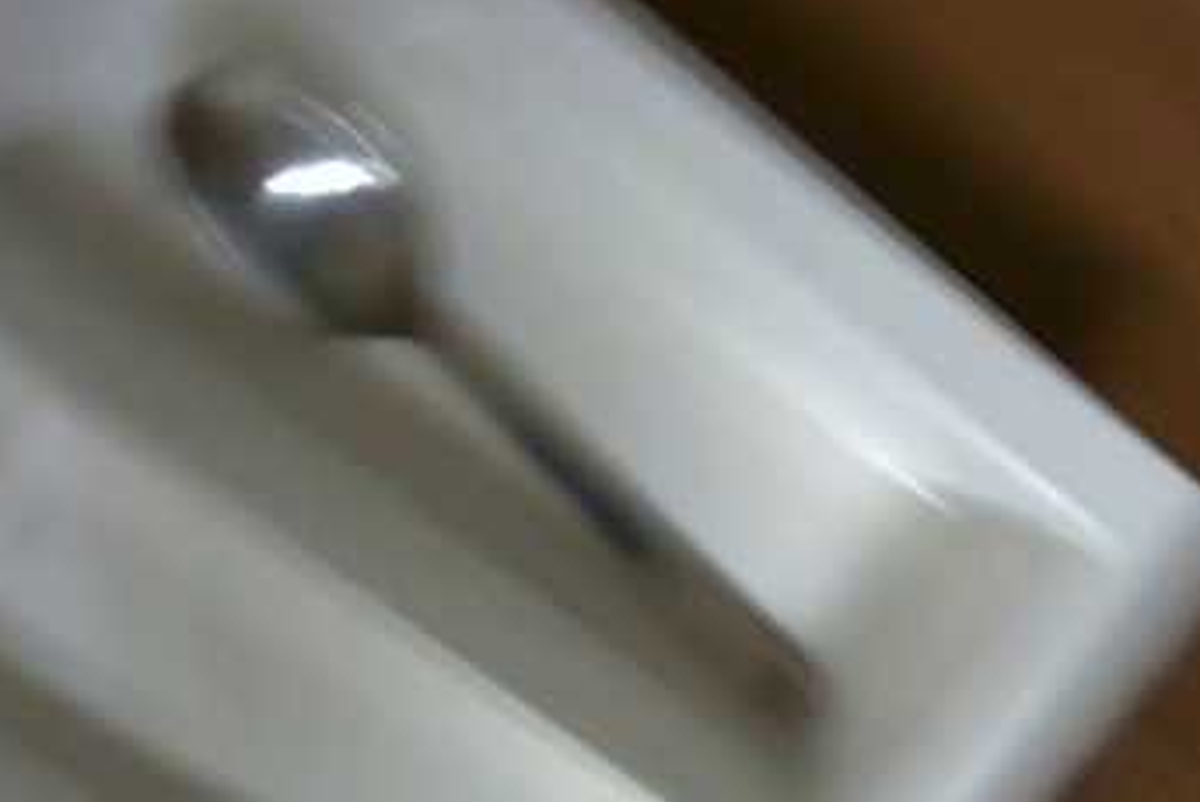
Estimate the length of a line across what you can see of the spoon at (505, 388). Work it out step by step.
Real span ≈ 19.4 cm
Edges: (194, 76), (812, 696)
Span in pixels = √((812 − 194)² + (696 − 76)²) = 875 px
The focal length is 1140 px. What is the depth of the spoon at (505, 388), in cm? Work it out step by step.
Depth = focal length × real span / span in pixels = 1140 × 19.4 / 875 = 25.3 cm
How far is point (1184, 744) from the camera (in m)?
0.28
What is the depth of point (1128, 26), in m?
0.26
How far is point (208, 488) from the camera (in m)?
0.24
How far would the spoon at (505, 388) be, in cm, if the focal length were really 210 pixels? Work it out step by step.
Depth = focal length × real span / span in pixels = 210 × 19.4 / 875 = 4.7 cm
